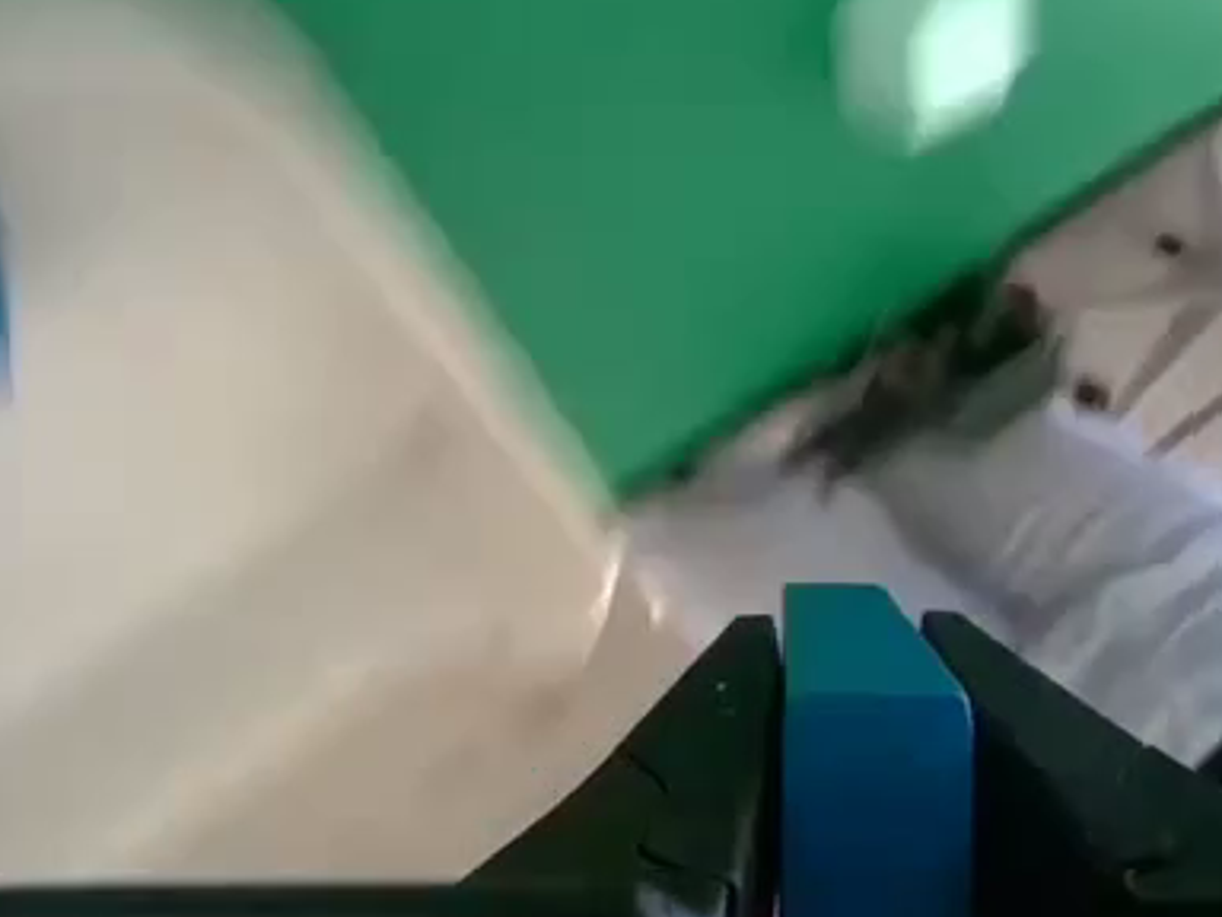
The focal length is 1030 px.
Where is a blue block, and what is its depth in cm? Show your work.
Location: (879, 727)
Endpoints: (784, 816), (972, 816)
Size in pixels = 972 - 784 = 188 px
True size ~ 1.4 cm
Depth = focal length * true size / size in pixels = 1030 * 1.4 / 188 = 7.7 cm
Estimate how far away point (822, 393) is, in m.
0.326
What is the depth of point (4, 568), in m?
0.217
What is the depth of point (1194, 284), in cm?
182.7
